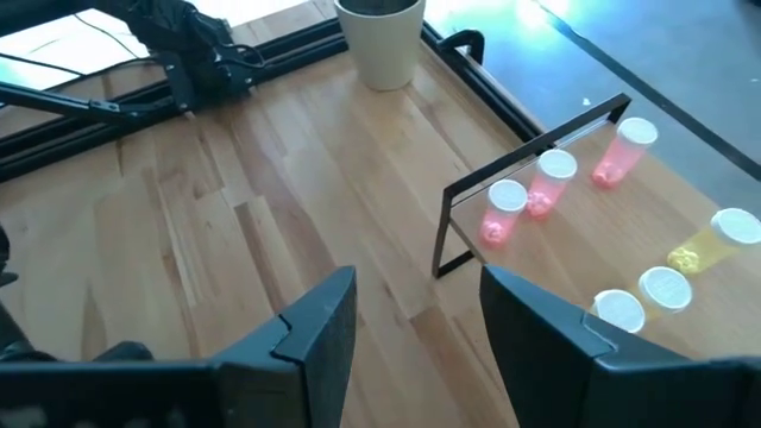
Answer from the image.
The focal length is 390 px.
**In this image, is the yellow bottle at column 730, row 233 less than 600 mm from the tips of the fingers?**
Yes.

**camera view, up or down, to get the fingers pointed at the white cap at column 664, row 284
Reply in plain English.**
In the picture, down.

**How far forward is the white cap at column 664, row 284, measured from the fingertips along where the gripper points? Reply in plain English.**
Roughly 105 mm.

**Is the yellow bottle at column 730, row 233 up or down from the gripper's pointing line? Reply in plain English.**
Go down.

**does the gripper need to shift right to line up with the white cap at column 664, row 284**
Yes.

